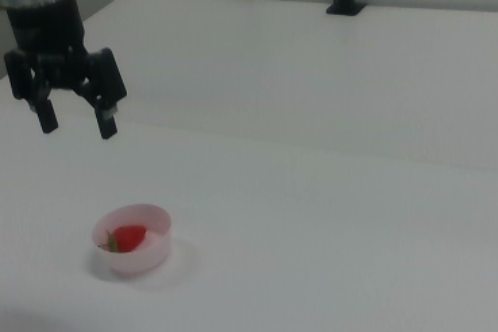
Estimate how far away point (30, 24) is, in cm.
87.2
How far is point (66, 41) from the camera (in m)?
0.889
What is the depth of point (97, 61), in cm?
88.5
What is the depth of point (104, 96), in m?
0.904
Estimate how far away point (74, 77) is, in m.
0.915
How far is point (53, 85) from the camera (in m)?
0.939
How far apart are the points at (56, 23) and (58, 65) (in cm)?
5.4
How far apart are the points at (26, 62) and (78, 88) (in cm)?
8.7
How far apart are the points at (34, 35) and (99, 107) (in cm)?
10.4
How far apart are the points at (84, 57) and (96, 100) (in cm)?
4.9
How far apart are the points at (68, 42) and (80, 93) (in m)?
0.059
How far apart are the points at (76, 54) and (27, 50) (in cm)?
5.2
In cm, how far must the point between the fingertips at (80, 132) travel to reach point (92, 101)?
6.8
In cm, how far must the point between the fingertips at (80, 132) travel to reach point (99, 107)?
6.9
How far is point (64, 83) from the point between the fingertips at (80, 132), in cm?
7.1
